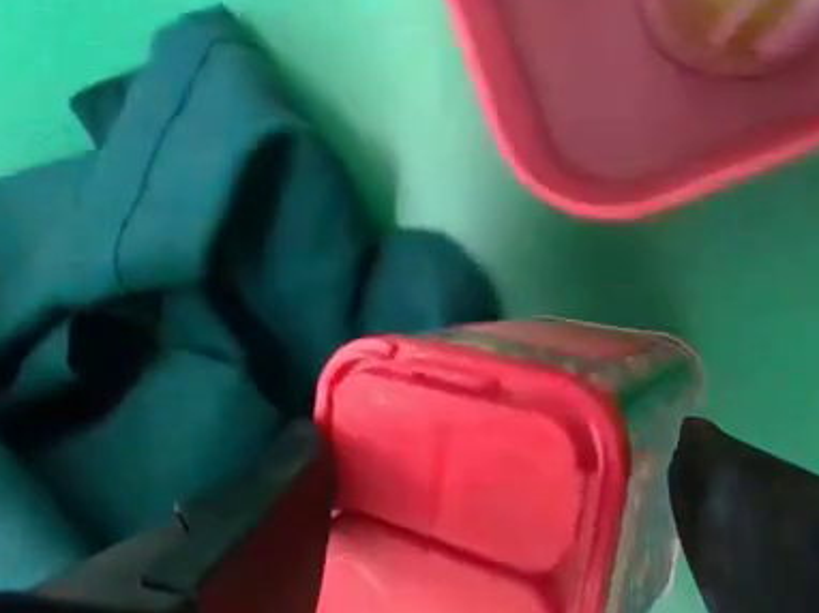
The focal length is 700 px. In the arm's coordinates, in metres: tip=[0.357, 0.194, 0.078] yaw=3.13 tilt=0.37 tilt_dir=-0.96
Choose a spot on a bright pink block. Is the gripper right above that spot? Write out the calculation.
Bright pink block: at (462, 513)
Where the gripper would land: (499, 457)
Gap right in the picture ≈ -0.003 m
Gap up in the picture ≈ -0.003 m
Picture right, in the arm's axes = (cos(yaw), sin(yaw)) = (cos(3.13), sin(3.13)) = (-1.000, 0.012)
Picture up, in the arm's axes = (-sin(yaw), cos(yaw)) = (-0.012, -1.000)
Move = gap right × picture right + gap up × picture up = -0.003 × (-1.000, 0.012) + (-0.003) × (-0.012, -1.000) = (0.003, 0.003) m
Goal = tip + move = (0.357, 0.194) + (0.003, 0.003) = (0.360, 0.197) m
Distance to move = √(0.003² + 0.003²) = 0.004 m
Lined up (within 0.02 m)? 0.004 < 0.02, so yes
